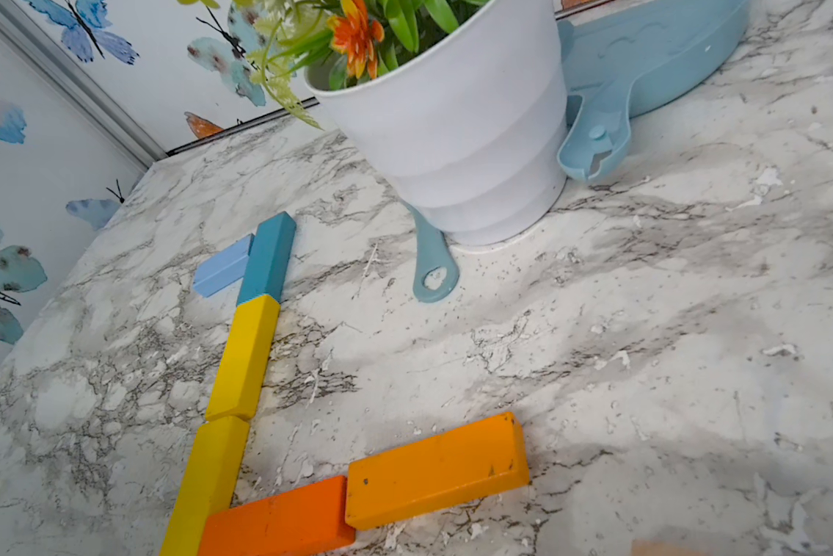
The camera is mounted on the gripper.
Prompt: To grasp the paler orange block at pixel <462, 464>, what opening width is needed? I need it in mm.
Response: About 30 millimetres across.

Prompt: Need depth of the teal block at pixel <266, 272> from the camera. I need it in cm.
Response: Estimated at 37.3 centimetres.

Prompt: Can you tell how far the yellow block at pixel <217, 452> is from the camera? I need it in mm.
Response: 292 millimetres, roughly.

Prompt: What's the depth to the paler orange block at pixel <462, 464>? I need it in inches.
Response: Depth: 8.5 inches.

